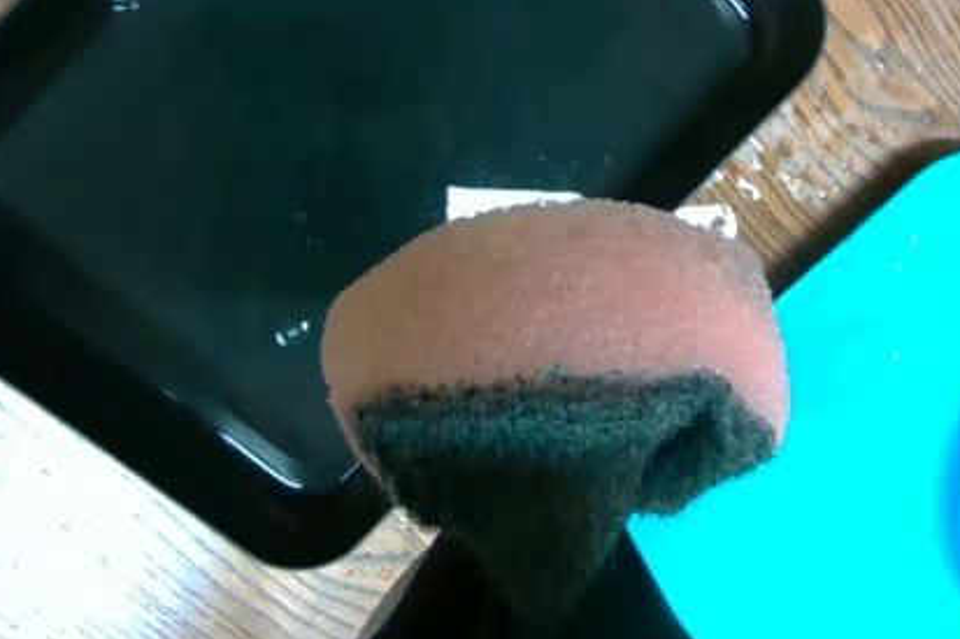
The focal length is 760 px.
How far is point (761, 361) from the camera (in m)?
0.083
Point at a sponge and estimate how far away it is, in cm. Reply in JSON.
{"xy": [559, 379], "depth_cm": 7.0}
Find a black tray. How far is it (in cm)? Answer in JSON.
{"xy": [368, 15], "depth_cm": 26.2}
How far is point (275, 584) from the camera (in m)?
0.299
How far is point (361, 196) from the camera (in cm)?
27.3
